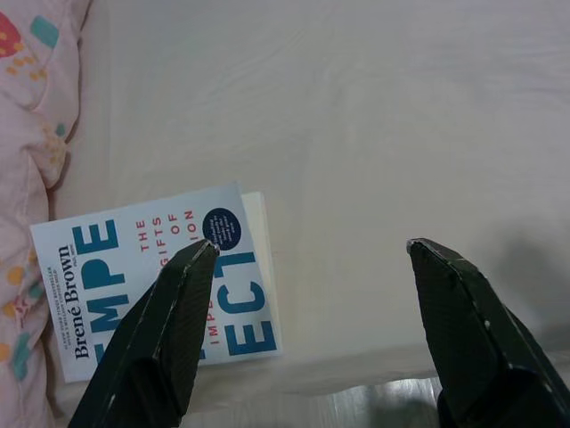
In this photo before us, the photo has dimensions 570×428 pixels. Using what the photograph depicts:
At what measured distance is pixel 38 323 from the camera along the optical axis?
309 millimetres

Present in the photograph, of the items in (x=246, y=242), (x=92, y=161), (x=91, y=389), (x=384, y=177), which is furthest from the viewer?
(x=92, y=161)

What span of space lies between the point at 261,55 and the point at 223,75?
0.172 feet

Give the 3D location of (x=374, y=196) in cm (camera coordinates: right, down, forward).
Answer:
(7.9, -1.7, 34.3)

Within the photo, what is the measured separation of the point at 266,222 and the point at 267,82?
0.575ft

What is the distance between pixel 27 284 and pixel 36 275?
0.038 ft

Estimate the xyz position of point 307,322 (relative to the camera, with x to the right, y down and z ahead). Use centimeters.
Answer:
(1.5, 9.1, 30.7)

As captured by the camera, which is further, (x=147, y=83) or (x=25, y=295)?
(x=147, y=83)

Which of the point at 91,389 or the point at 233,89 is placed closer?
the point at 91,389

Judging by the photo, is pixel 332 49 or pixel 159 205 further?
pixel 332 49

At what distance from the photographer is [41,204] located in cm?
34.8

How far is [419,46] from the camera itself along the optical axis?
419 mm

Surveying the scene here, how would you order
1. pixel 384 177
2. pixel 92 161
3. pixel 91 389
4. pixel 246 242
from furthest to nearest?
1. pixel 92 161
2. pixel 384 177
3. pixel 246 242
4. pixel 91 389

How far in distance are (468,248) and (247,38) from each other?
0.35m

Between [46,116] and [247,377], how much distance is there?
33.6cm

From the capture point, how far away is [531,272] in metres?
0.31

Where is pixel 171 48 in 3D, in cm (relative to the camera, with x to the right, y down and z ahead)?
(-15.3, -21.4, 46.9)

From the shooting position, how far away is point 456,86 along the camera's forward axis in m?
0.39

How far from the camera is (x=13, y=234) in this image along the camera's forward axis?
311 mm

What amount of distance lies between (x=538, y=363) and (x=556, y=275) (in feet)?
0.99

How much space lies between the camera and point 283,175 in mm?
365

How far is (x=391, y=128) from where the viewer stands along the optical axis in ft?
1.22

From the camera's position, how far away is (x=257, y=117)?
40.1 cm
